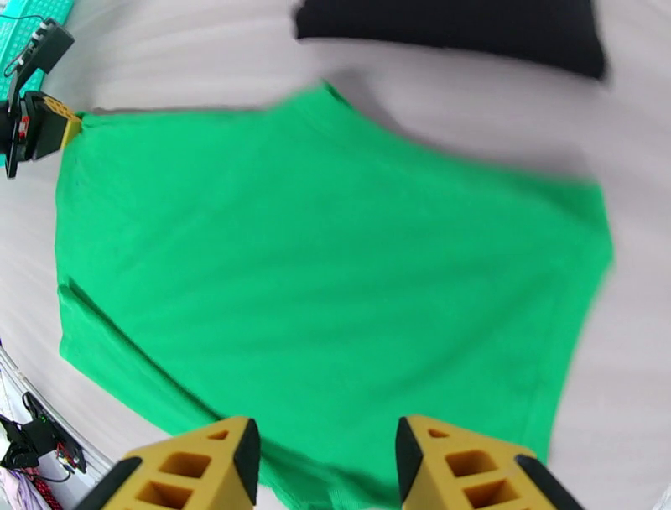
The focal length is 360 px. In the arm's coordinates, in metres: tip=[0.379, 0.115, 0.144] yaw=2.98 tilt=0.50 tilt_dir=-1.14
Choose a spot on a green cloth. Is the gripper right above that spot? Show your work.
Green cloth: pixel (315, 275)
Going straight down, the gripper lands at: (396, 324)
Gap right in the picture ≈ -0.051 m
Gap up in the picture ≈ 0.029 m
Picture right, in the arm's axes = (cos(yaw), sin(yaw)) = (cos(2.98), sin(2.98)) = (-0.987, 0.161)
Picture up, in the arm's axes = (-sin(yaw), cos(yaw)) = (-0.161, -0.987)
Move = gap right · picture right + gap up · picture up = -0.051 · (-0.987, 0.161) + 0.029 · (-0.161, -0.987) = (0.046, -0.037) m
Target = tip + move = (0.379, 0.115) + (0.046, -0.037) = (0.425, 0.078) m
Length of the move = √(0.046² + (-0.037)²) = 0.059 m
Lined up (within 0.02 m)? 0.059 ≥ 0.02, so no
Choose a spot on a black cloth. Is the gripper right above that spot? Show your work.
Black cloth: pixel (550, 33)
Going straight down, the gripper lands at: (396, 324)
Gap right in the picture ≈ 0.107 m
Gap up in the picture ≈ 0.183 m
Picture right, in the arm's axes = (cos(yaw), sin(yaw)) = (cos(2.98), sin(2.98)) = (-0.987, 0.161)
Picture up, in the arm's axes = (-sin(yaw), cos(yaw)) = (-0.161, -0.987)
Move = gap right · picture right + gap up · picture up = 0.107 · (-0.987, 0.161) + 0.183 · (-0.161, -0.987) = (-0.135, -0.163) m
Target = tip + move = (0.379, 0.115) + (-0.135, -0.163) = (0.244, -0.048) m
Length of the move = √((-0.135)² + (-0.163)²) = 0.212 m
Lined up (within 0.02 m)? 0.212 ≥ 0.02, so no
